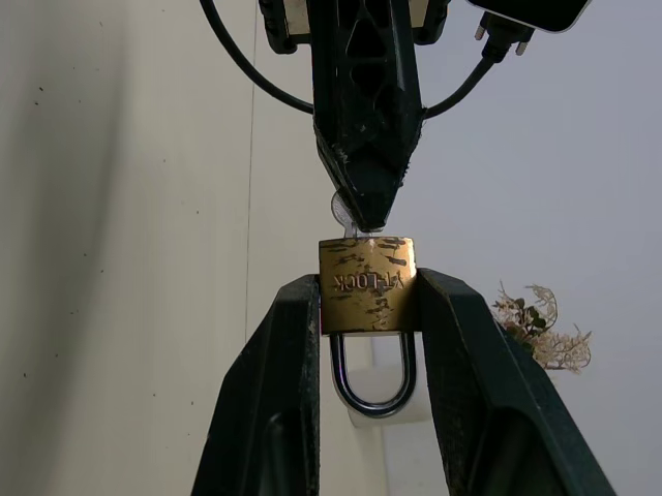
Q: Determine whether the brass padlock is located at a distance greater than 5 cm from the camera. Answer yes or no.
A: yes
Q: Which is the far one, pixel (404, 117) or pixel (421, 22)? Answer in a sentence.
A: Pixel (421, 22) is farther.
Q: From the camera, how far is the key? Tell me briefly.
A: 11 cm.
Q: How far does the camera sit from pixel (562, 349)? Answer in a sentence.
A: The depth is 64 cm.
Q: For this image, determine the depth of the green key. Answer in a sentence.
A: This photo doesn't show any green key.
